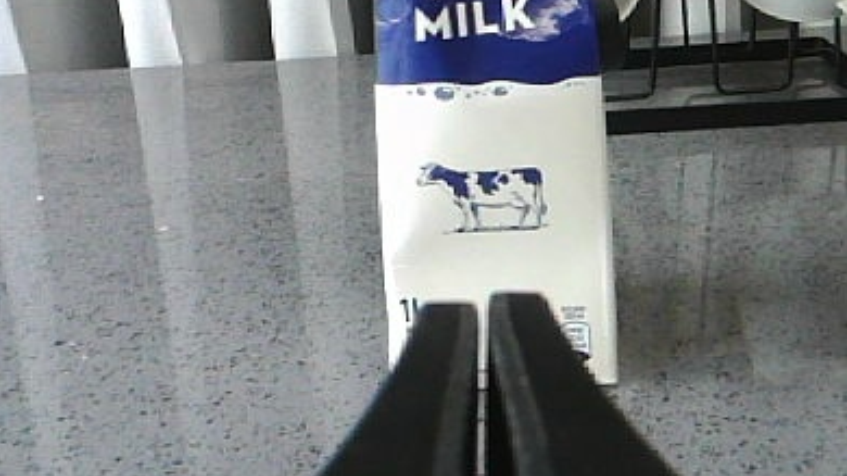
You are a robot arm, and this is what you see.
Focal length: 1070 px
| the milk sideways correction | Left 0.002 m. |
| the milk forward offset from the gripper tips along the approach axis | 0.196 m. |
